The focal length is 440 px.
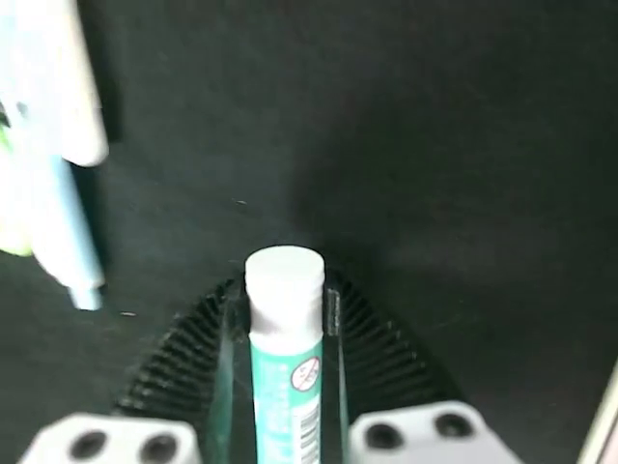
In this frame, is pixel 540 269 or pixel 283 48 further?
pixel 540 269

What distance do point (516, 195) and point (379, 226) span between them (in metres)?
0.041

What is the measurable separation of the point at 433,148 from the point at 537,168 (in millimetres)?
31

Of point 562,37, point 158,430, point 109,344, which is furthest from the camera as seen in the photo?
point 109,344

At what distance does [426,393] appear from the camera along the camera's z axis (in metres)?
0.085

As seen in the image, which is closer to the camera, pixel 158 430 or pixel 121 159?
pixel 158 430

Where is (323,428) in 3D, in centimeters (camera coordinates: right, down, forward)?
(0.8, 8.1, 17.6)

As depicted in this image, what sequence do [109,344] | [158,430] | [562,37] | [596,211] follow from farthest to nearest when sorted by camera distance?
1. [109,344]
2. [596,211]
3. [562,37]
4. [158,430]

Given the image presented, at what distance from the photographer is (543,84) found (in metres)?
0.116

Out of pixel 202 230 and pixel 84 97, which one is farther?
pixel 202 230

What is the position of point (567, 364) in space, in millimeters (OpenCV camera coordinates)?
(95, 50, 158)

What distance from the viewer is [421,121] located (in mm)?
122

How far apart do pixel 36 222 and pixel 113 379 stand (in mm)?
75

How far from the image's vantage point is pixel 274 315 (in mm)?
114

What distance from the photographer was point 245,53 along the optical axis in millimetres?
116

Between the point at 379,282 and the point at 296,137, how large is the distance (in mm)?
56

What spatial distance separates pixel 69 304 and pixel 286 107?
105mm

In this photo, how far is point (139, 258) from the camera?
0.481 ft

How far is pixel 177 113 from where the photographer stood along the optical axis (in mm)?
124

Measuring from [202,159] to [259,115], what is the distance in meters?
0.022

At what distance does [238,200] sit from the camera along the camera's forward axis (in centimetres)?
13.5

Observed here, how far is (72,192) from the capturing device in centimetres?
12.9

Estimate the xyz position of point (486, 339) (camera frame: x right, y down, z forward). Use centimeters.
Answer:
(6.5, 4.0, 15.5)
